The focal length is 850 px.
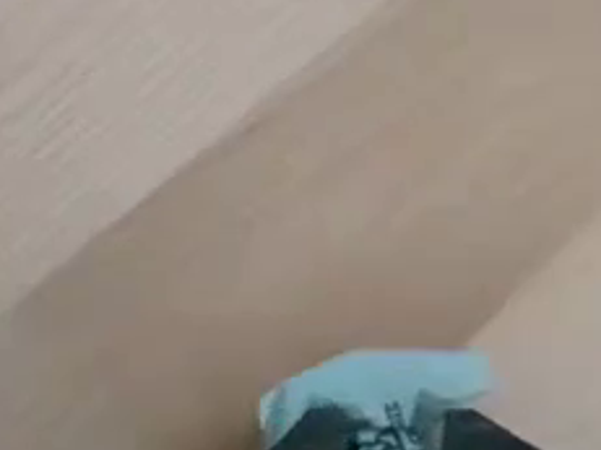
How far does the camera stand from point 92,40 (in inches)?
5.19

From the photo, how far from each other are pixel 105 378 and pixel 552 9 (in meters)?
0.092

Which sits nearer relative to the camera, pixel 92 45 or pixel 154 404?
pixel 154 404

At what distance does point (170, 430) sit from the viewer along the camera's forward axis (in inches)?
4.35

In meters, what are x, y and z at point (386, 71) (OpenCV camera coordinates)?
(0.013, -0.024, 0.134)

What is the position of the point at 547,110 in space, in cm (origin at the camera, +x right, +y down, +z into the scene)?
(3.9, -1.8, 13.3)

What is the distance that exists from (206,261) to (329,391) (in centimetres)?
2.6

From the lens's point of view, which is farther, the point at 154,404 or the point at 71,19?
the point at 71,19

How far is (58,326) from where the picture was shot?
115mm

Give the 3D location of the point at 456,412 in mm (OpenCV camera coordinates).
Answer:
(20, 24, 105)

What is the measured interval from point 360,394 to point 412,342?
0.014 meters

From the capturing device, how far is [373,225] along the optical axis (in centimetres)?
12.4

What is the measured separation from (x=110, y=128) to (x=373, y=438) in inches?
2.37

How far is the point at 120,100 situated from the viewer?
128mm

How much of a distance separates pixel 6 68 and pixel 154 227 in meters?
0.034

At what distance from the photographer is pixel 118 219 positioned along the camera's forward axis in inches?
4.77

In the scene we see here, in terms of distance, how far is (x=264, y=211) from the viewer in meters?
0.123

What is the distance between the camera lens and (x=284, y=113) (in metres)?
0.130

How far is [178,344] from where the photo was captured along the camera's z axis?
0.377ft

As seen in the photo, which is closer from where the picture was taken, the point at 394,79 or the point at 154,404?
the point at 154,404
